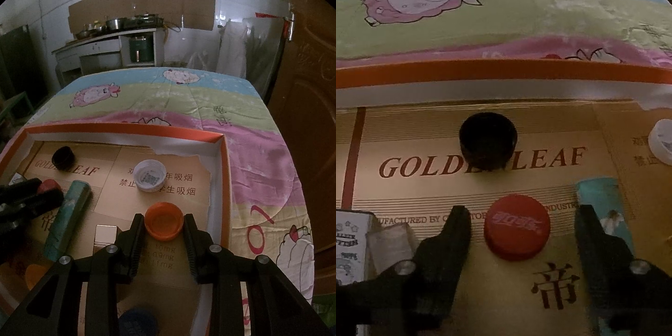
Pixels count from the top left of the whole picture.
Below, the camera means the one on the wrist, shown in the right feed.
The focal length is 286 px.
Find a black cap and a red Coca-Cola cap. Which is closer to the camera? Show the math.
Black cap: at (487, 138), depth ≈ 15.0 cm
Red Coca-Cola cap: at (517, 226), depth ≈ 11.5 cm
Comparison: 11.5 < 15.0
Closer: red Coca-Cola cap
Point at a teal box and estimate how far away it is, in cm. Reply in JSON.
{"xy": [605, 205], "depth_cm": 12.9}
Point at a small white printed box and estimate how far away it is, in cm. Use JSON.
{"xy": [349, 242], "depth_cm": 9.7}
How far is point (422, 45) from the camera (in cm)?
20.3
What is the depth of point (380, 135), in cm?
14.7
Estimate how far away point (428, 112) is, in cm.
16.1
